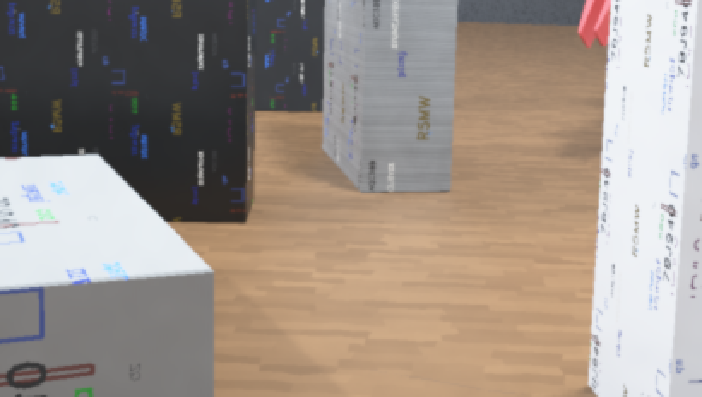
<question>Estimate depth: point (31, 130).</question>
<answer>~0.592 m</answer>
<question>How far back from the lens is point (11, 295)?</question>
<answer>~0.293 m</answer>
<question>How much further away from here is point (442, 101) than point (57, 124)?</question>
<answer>~0.096 m</answer>
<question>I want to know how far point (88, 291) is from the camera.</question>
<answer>~0.300 m</answer>
